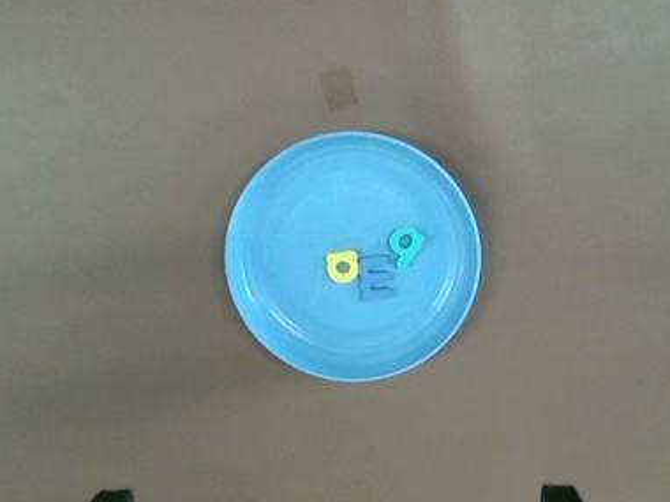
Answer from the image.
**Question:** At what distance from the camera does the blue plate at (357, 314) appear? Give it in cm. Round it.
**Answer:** about 56 centimeters

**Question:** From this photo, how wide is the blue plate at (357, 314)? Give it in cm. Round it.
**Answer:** about 20 centimeters

